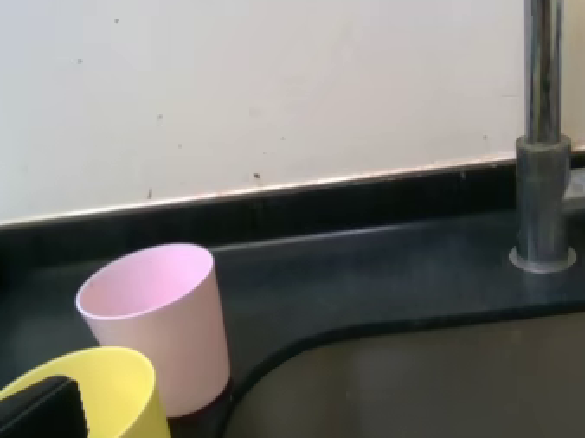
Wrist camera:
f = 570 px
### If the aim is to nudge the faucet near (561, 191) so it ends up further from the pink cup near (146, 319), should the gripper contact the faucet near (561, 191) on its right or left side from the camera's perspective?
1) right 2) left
2)

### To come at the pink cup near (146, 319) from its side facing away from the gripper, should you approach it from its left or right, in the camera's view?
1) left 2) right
1)

